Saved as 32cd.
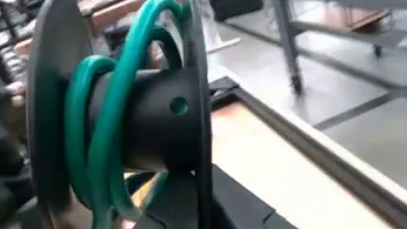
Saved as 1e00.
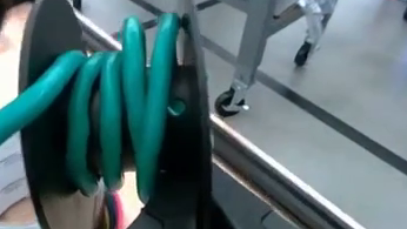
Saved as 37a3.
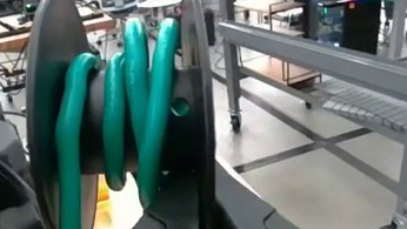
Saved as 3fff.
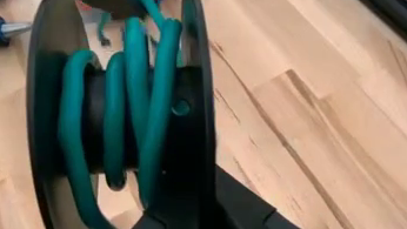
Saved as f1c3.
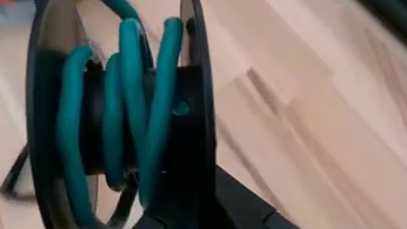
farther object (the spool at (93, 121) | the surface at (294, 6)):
surface at (294, 6)
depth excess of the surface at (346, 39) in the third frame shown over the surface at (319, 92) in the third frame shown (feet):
4.9
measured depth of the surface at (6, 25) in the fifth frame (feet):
1.0
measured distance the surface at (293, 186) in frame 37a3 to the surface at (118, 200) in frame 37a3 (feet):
4.7
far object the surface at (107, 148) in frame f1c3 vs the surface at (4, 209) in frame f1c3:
surface at (4, 209) in frame f1c3
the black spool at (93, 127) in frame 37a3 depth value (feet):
0.3
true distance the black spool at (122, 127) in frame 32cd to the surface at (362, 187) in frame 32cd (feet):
1.3
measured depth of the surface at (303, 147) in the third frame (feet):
7.4
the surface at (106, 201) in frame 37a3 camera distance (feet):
2.1
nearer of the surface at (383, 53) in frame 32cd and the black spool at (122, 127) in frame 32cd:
black spool at (122, 127) in frame 32cd
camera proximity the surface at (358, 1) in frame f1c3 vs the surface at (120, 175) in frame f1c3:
surface at (120, 175) in frame f1c3
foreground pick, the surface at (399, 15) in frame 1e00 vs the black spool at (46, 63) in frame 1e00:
black spool at (46, 63) in frame 1e00
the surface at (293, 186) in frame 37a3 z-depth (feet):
6.4
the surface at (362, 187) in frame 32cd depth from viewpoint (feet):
1.4
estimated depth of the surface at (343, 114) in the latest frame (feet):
0.9
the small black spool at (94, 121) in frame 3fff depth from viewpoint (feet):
0.3
